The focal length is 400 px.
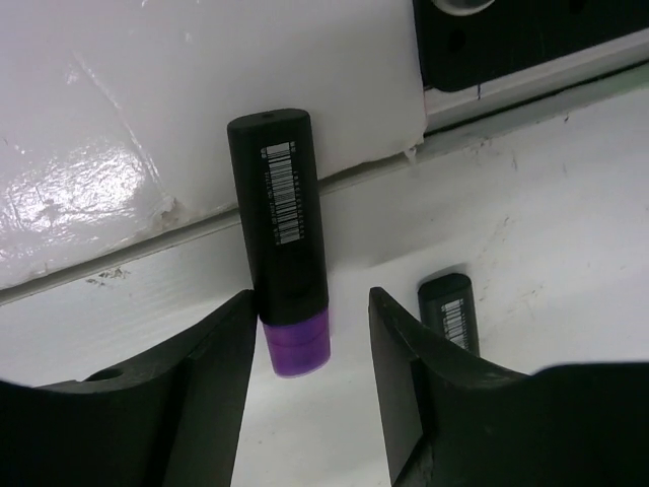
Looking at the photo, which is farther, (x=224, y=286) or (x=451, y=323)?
(x=451, y=323)

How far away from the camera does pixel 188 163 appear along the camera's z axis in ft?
0.403

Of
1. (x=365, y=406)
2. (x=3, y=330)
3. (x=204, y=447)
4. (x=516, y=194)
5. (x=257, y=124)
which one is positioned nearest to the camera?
(x=204, y=447)

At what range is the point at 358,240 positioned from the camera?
156 mm

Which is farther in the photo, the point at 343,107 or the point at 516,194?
the point at 516,194

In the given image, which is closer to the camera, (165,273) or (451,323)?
(165,273)

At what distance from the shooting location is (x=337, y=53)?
0.117m

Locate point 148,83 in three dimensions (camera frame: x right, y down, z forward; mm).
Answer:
(-49, -44, 109)

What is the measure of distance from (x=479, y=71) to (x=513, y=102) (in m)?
0.031

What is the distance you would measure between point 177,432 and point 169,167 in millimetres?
80

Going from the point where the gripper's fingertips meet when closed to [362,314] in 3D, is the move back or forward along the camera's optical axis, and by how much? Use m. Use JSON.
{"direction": "forward", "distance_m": 0.027}

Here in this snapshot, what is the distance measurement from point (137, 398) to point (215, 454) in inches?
1.76

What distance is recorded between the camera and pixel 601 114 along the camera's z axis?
15.3cm

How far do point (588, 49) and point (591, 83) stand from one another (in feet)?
0.069

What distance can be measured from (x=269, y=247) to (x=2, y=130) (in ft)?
0.256

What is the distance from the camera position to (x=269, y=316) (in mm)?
138

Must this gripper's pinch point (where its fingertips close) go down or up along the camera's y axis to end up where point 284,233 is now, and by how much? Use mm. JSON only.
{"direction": "up", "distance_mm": 23}

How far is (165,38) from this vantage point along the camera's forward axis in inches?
4.10

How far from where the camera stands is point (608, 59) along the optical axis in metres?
0.145

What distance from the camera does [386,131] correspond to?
5.25 inches

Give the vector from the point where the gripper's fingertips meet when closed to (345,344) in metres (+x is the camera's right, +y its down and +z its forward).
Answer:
(0.014, 0.026, 0.035)

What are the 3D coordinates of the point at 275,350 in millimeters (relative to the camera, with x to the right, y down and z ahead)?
(-19, 38, 145)

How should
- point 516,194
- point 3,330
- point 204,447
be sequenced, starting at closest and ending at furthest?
point 204,447
point 3,330
point 516,194

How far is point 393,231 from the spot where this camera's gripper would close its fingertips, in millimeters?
41

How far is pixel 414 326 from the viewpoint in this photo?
103 mm

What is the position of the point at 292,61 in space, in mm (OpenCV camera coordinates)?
(-10, -53, 115)

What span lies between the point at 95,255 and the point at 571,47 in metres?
0.170
